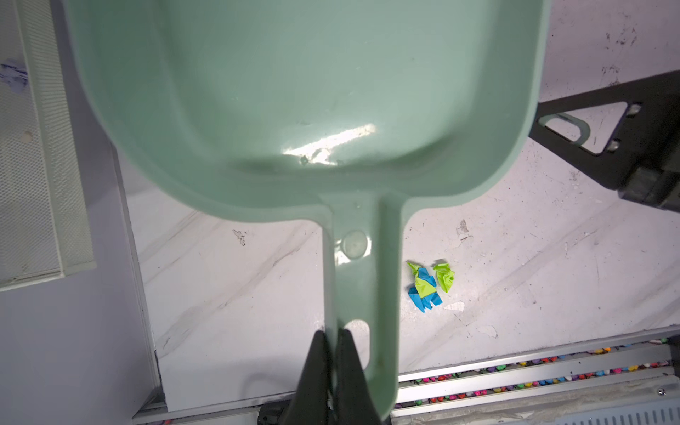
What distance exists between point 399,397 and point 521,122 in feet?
1.35

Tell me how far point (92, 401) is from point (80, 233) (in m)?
0.29

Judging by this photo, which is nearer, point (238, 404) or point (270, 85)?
point (270, 85)

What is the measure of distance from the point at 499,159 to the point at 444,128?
0.03 m

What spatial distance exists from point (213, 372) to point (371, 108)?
454 mm

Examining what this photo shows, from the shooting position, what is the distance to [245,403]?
38.2 centimetres

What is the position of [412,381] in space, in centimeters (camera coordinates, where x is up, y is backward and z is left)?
(-24.8, -37.0, -12.2)

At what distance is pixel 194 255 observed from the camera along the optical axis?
0.38 m

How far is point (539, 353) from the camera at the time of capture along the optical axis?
13.96 inches

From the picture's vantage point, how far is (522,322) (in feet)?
1.15

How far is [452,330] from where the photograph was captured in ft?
1.18

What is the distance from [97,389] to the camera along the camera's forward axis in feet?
1.16

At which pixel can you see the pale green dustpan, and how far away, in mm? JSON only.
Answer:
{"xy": [294, 110], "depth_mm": 90}

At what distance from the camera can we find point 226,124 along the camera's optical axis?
85 millimetres

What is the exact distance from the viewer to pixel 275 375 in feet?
1.24

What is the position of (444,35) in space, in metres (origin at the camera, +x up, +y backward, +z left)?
(0.064, -0.093, -0.043)

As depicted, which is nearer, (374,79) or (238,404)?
(374,79)

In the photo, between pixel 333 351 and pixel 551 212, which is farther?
pixel 551 212
